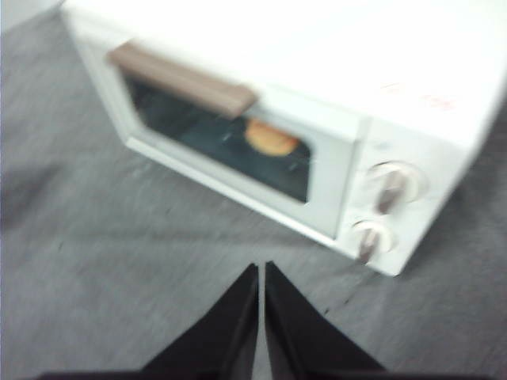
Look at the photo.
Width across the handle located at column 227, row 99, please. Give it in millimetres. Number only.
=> 24
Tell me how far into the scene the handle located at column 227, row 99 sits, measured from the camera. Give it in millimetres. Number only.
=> 248
